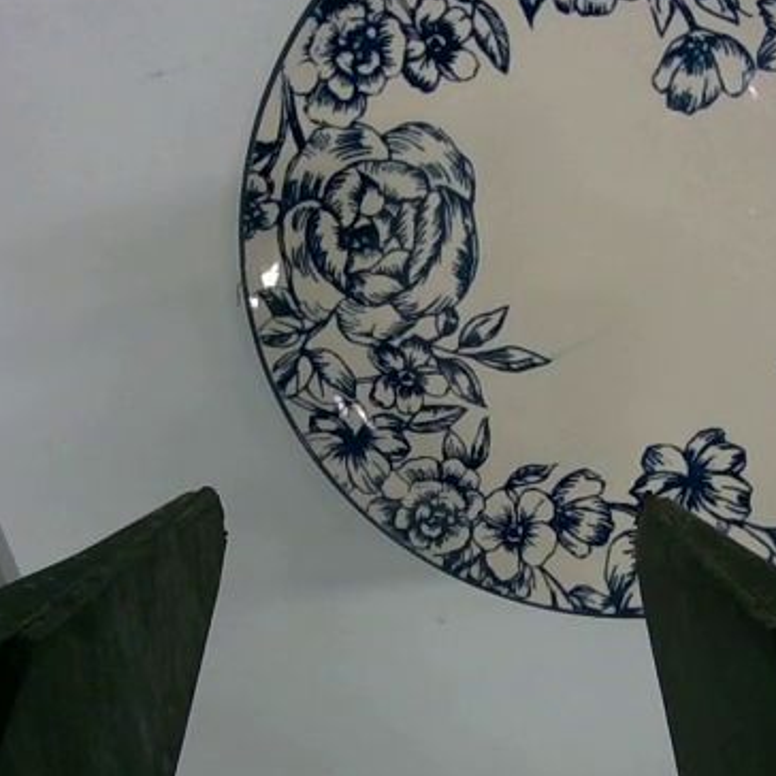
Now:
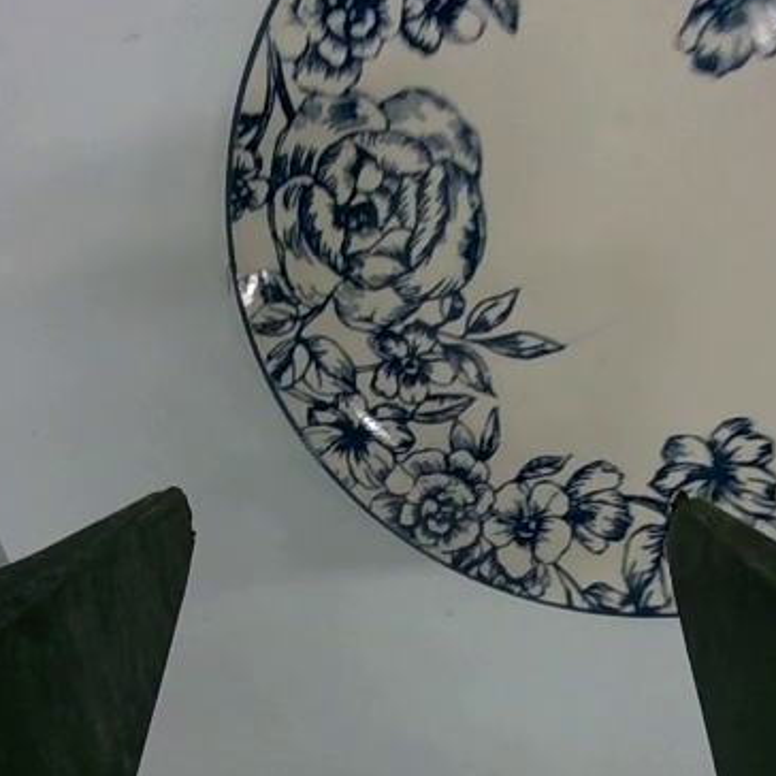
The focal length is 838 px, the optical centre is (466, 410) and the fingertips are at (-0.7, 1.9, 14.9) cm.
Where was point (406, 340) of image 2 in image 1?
[403, 354]
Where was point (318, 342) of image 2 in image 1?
[321, 354]
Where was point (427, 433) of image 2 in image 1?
[422, 442]
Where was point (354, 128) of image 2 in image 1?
[359, 157]
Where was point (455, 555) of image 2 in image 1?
[446, 557]
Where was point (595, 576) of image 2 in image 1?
[579, 579]
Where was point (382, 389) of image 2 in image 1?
[380, 399]
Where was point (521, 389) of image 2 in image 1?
[510, 400]
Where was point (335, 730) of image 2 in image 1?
[331, 738]
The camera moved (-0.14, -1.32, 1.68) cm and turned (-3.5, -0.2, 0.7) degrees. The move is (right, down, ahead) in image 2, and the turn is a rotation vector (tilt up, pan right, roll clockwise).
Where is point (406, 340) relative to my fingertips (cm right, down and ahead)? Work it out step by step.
Same point in image 1: (403, 354)
Lens distortion: small
Corrected for the turn = (403, 354) rotated by (3.5, 0.2, -0.7) degrees = (405, 303)
Disparity in y = 303 - 340 = -37 px
Pixels from centre = 303 - 410 = -107 px
Depth = (focal length · move down - pixels from centre · move ahead) / disparity = (838 · (-1.32) - (-107) · 1.68) / (-37) = (-1106.16 - (-179.76)) / (-37) = -926.4 / (-37) = 25.0 cm
Right of the camera = (x - centre x) · depth / focal length = (406 - 466) · 25.0 / 838 = -1.8 cm
Down from the camera = (y - centre y) · depth / focal length = (340 - 410) · 25.0 / 838 = -2.1 cm
From the fingertips = (right, down, depth) - fingertips = (-1.8, -2.1, 25.0) - (-0.7, 1.9, 14.9) = (-1.1, -4.0, 10.1) cm
Is that point where the fingertips would close? no
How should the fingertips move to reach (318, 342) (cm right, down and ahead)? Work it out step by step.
Same point in image 1: (321, 354)
Lens distortion: small
Corrected for the turn = (321, 354) rotated by (3.5, 0.2, -0.7) degrees = (322, 304)
Disparity in y = 304 - 342 = -38 px
Pixels from centre = 304 - 410 = -106 px
Depth = (focal length · move down - pixels from centre · move ahead) / disparity = (838 · (-1.32) - (-106) · 1.68) / (-38) = (-1106.16 - (-178.08)) / (-38) = -928.08 / (-38) = 24.4 cm
Right of the camera = (x - centre x) · depth / focal length = (318 - 466) · 24.4 / 838 = -4.3 cm
Down from the camera = (y - centre y) · depth / focal length = (342 - 410) · 24.4 / 838 = -2.0 cm
From the fingertips = (right, down, depth) - fingertips = (-4.3, -2.0, 24.4) - (-0.7, 1.9, 14.9) = (-3.6, -3.9, 9.5) cm
Is that point where the fingertips would close? no
